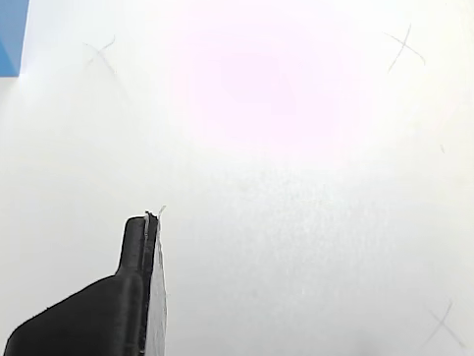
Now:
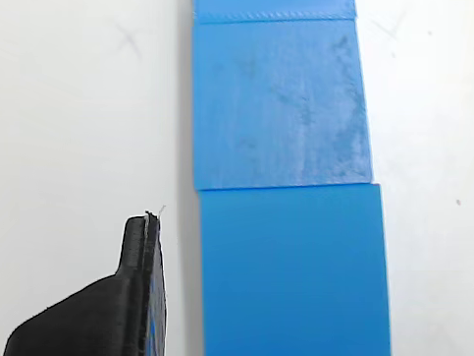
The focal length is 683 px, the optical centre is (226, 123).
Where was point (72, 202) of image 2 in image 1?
out of view
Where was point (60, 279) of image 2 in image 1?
out of view
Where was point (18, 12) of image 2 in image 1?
out of view
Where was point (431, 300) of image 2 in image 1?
[121, 22]
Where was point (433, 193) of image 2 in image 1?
out of view
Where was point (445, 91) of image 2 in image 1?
out of view
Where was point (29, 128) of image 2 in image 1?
out of view
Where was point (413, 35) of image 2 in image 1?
out of view
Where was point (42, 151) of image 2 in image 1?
out of view
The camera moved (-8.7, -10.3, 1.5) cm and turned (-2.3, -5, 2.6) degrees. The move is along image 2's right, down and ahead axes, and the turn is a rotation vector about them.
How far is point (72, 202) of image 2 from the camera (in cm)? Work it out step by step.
In image 1: out of view, so can't triangulate
Estimated depth: about 22.9 cm
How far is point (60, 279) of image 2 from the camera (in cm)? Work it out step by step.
In image 1: out of view, so can't triangulate
Estimated depth: about 22.0 cm
